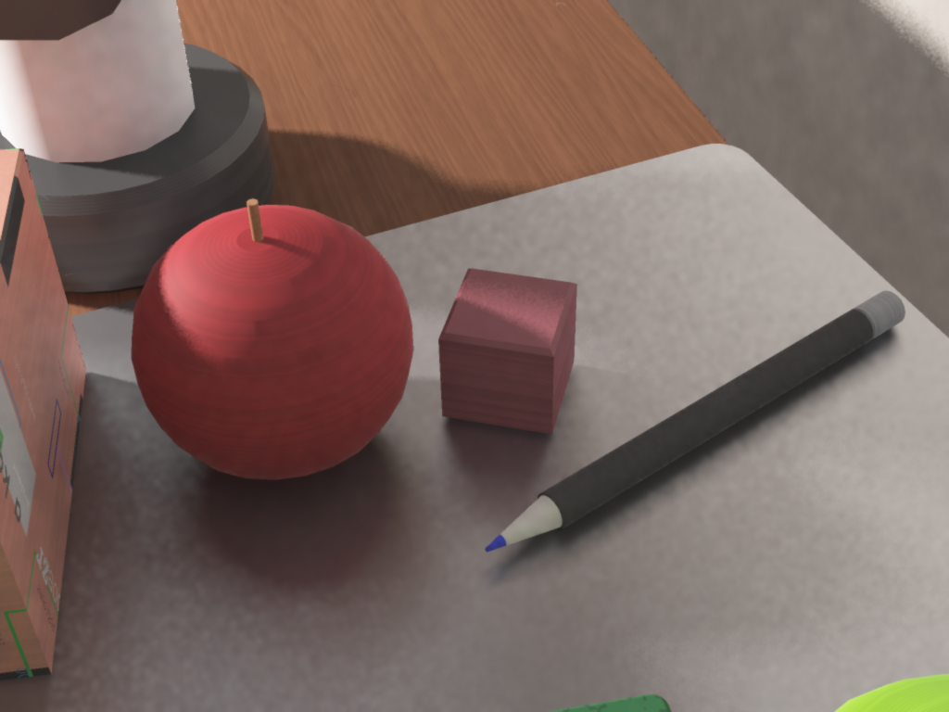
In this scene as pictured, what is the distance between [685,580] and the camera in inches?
12.32

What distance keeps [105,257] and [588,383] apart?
14.3cm

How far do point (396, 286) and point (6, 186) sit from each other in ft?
0.303

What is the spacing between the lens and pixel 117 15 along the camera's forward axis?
365 millimetres

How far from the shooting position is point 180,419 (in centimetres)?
30.9

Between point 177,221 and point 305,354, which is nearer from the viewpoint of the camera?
point 305,354

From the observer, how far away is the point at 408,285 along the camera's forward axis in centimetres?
39.7

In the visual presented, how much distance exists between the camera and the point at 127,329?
1.262 ft

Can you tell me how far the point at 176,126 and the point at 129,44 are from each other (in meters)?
0.033

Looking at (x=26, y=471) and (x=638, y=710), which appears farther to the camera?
(x=26, y=471)

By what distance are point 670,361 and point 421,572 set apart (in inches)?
3.87

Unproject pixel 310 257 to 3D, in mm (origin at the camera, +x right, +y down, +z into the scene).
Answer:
(-37, -22, 308)

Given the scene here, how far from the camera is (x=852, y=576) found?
313 mm

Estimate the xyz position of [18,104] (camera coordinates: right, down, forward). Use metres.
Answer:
(-0.129, -0.071, 0.381)

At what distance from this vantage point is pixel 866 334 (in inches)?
14.43

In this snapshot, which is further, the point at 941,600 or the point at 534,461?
the point at 534,461

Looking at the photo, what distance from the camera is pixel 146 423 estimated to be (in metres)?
0.356

